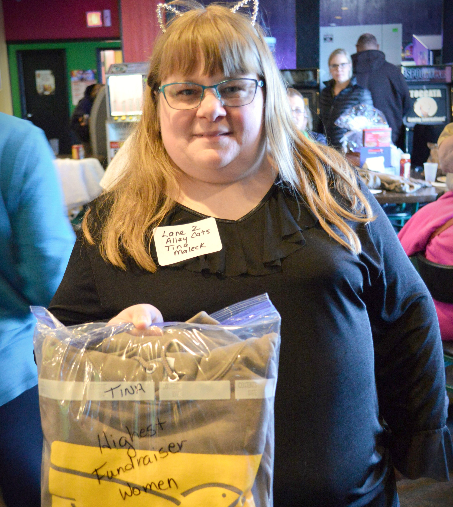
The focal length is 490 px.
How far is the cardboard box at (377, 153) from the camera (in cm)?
355.1
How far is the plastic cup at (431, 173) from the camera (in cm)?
375.4
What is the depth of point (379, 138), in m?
3.525
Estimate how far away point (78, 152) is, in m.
5.152
